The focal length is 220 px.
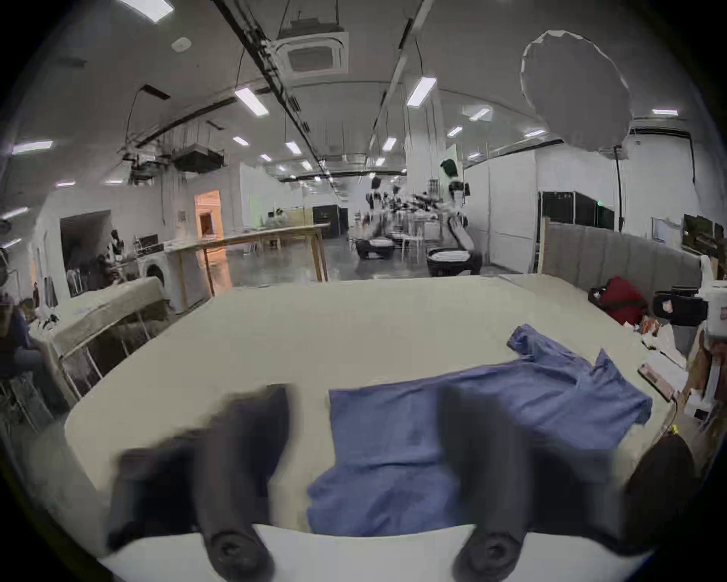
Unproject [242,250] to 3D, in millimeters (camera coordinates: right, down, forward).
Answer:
(-3946, -1338, 6222)

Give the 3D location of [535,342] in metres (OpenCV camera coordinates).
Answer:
(0.415, 0.123, 0.404)

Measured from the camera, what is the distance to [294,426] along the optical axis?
0.312 m

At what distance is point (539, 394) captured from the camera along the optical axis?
0.997 feet

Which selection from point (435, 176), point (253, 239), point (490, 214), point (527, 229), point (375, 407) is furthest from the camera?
point (435, 176)

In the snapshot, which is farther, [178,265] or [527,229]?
[527,229]

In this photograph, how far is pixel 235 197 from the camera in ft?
18.389

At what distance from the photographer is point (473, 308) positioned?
0.727 m

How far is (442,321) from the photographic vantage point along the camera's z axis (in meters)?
0.652

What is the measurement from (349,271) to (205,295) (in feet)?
7.131

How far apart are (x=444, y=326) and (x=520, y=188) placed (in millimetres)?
2933

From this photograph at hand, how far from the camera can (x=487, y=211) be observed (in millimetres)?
3062

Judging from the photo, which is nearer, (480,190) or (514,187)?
(514,187)

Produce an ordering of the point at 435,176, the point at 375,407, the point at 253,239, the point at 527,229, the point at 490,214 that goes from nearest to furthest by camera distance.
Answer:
the point at 375,407 < the point at 253,239 < the point at 527,229 < the point at 490,214 < the point at 435,176

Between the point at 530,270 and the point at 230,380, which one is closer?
the point at 230,380

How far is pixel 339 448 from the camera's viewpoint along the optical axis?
268 mm

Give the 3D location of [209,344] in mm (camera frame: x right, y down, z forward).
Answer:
(-495, 170, 563)

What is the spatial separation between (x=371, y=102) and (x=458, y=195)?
19.380ft

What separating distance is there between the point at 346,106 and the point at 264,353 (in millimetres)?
8100

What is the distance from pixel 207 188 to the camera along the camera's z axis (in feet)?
17.749

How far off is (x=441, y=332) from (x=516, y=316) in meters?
0.315

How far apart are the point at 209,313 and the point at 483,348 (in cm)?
105.1

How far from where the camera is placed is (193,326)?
27.01 inches
